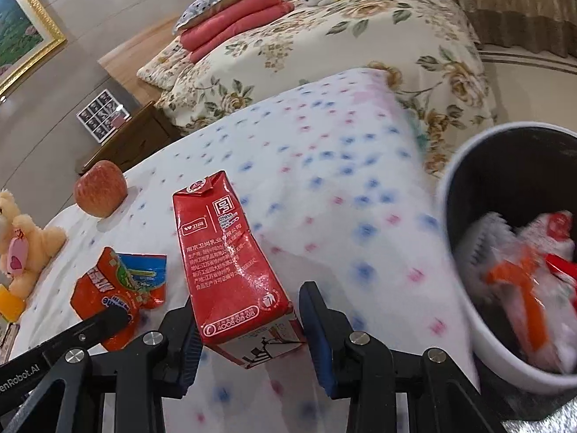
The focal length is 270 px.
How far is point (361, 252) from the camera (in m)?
0.124
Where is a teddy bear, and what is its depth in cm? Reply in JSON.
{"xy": [48, 245], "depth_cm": 41.2}
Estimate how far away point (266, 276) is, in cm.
8.5
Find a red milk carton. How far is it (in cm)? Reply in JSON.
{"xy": [243, 311], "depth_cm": 7.9}
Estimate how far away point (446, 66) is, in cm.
43.0
